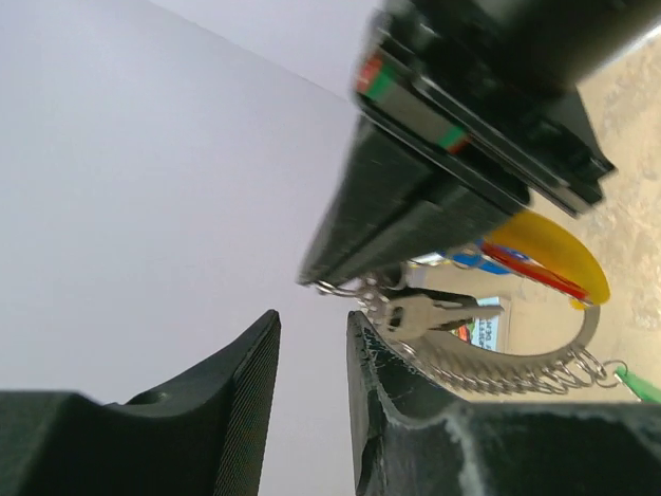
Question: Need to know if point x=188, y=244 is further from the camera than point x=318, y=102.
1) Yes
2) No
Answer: 2

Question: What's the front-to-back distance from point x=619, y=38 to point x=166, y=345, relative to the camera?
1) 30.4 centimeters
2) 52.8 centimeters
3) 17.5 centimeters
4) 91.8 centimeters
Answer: 2

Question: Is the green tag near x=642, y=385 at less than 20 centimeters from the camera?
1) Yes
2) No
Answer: 2

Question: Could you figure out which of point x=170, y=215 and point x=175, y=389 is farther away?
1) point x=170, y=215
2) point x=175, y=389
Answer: 1

